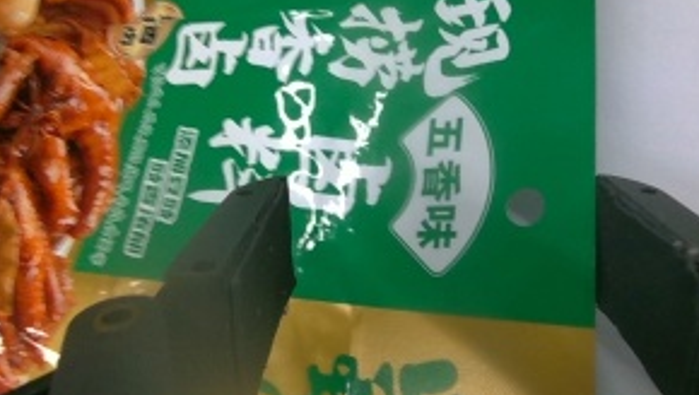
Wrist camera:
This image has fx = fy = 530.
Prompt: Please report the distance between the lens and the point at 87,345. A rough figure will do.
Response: 6 cm

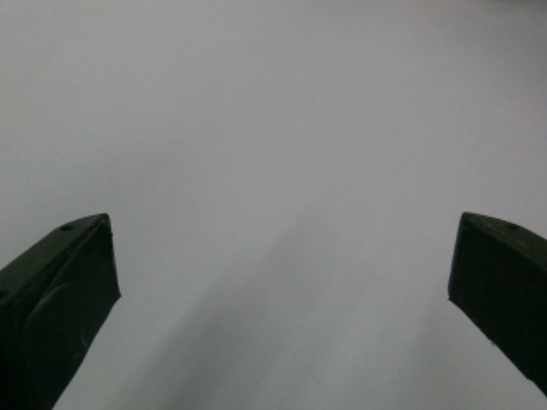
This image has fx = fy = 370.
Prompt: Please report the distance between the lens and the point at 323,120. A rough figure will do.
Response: 22 cm

